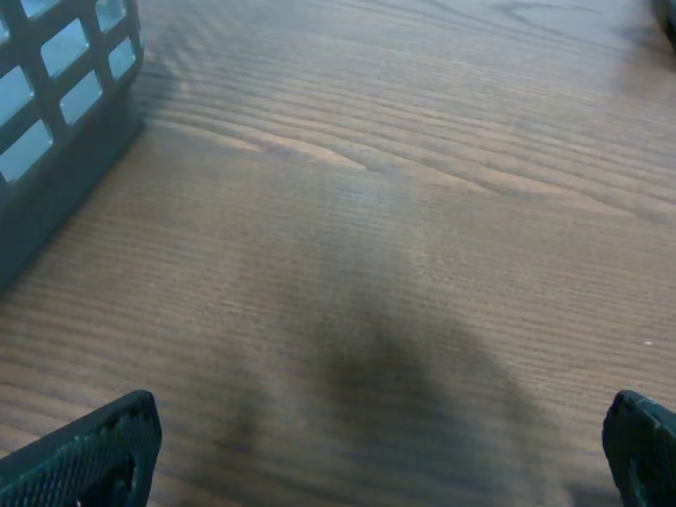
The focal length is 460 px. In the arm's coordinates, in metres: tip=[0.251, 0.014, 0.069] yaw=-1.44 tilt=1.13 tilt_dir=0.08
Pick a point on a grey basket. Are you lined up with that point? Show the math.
Grey basket: at (34, 61)
Going straight down, the gripper lands at: (348, 493)
Gap right in the image ≈ -0.123 m
Gap up in the image ≈ 0.116 m
Image right, in the arm's axes = (cos(yaw), sin(yaw)) = (cos(-1.44), sin(-1.44)) = (0.130, -0.991)
Image up, in the arm's axes = (-sin(yaw), cos(yaw)) = (0.991, 0.130)
Move = gap right × image right + gap up × image up = -0.123 × (0.130, -0.991) + 0.116 × (0.991, 0.130) = (0.099, 0.137) m
New position = tip + move = (0.251, 0.014) + (0.099, 0.137) = (0.350, 0.151) m
Length of the move = √(0.099² + 0.137²) = 0.169 m
Lined up (within 0.02 m)? 0.169 ≥ 0.02, so no
